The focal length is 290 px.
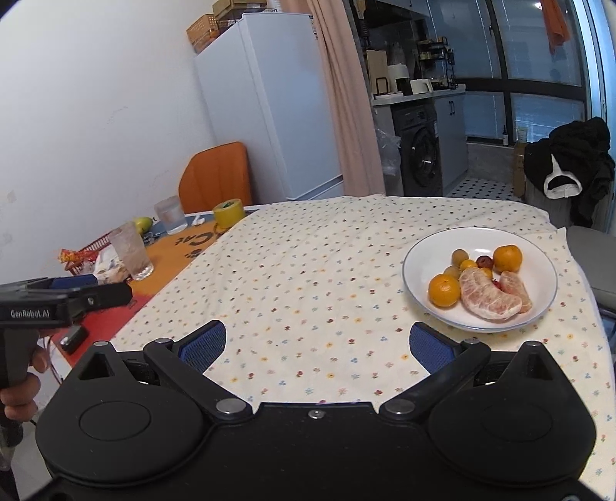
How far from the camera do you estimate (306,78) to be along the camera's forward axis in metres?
1.10

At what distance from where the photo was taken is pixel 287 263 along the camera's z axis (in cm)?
49.3

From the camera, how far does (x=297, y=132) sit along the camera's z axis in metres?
1.15

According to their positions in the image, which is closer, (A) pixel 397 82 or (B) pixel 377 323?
(B) pixel 377 323

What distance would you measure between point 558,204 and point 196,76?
185.4 centimetres

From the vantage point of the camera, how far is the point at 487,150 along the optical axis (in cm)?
224.2

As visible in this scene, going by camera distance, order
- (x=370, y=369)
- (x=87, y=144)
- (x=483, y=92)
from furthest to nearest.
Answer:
(x=483, y=92) > (x=87, y=144) > (x=370, y=369)

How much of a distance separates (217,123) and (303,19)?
692 mm

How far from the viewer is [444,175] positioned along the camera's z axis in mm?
2144

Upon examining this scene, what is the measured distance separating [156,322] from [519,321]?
52.5 centimetres

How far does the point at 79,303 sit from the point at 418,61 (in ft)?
9.97

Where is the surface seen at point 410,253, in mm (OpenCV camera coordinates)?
(125, -2, 372)

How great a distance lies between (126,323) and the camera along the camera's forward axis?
447 mm

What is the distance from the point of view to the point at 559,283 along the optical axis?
0.945ft

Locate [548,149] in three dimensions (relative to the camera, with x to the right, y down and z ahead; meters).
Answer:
(0.942, -0.429, 0.821)

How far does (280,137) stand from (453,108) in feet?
6.01

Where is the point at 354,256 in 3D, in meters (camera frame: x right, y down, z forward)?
(0.062, 0.002, 0.468)

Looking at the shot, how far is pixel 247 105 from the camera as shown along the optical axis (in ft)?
3.59

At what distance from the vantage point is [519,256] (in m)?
0.31

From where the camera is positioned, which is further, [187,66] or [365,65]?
[365,65]

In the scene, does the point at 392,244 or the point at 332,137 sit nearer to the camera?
the point at 392,244

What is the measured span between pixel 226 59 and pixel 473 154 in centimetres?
235.4

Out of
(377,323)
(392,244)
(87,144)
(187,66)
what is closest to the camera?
(377,323)
